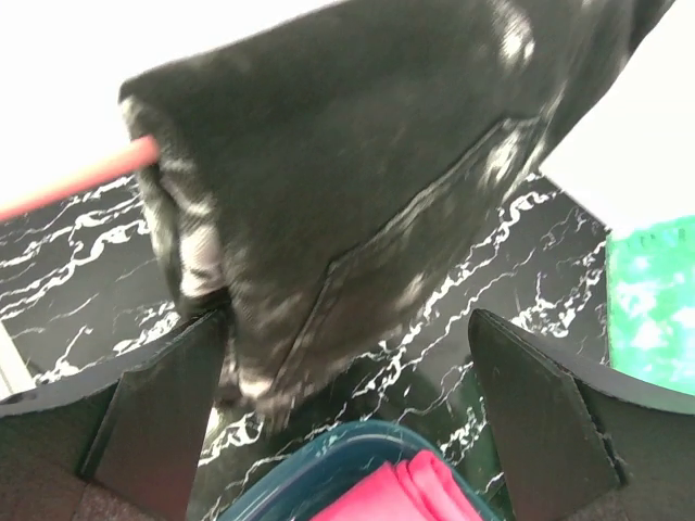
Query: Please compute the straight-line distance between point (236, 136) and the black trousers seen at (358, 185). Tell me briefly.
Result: Roughly 1.4 inches.
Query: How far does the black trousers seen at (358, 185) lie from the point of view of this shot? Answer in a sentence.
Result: It's roughly 4.5 inches from the lens.
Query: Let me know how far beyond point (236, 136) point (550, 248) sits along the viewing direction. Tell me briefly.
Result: 19.8 inches.
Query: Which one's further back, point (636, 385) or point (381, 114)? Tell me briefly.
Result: Point (381, 114).
